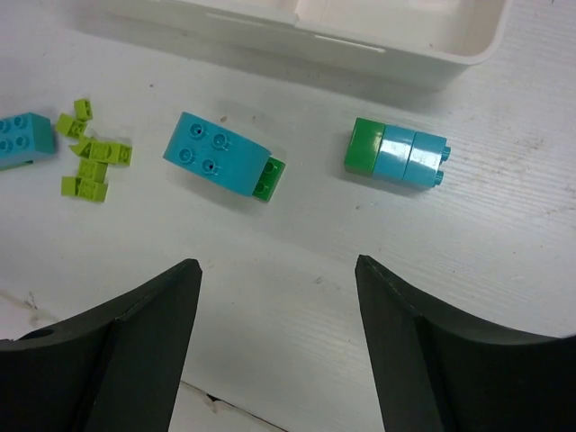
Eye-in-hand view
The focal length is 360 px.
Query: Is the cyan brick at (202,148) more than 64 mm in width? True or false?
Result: False
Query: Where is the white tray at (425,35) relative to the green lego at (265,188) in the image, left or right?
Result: Right
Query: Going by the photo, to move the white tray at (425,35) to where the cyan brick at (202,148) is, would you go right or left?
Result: Left
